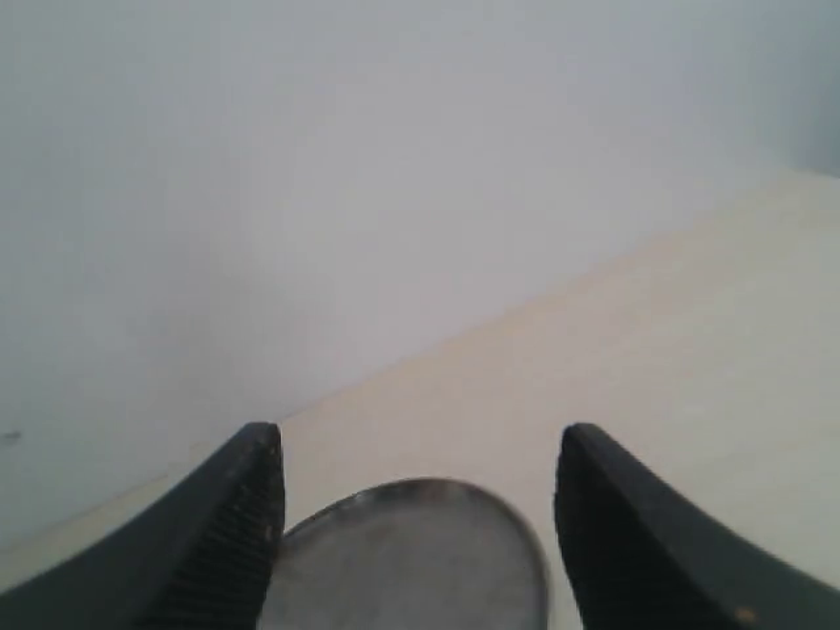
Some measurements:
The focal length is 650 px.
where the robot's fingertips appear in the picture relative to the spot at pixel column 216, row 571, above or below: above
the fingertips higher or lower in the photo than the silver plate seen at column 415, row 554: higher
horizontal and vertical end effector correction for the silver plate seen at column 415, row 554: 0.00 metres left and 0.25 metres down
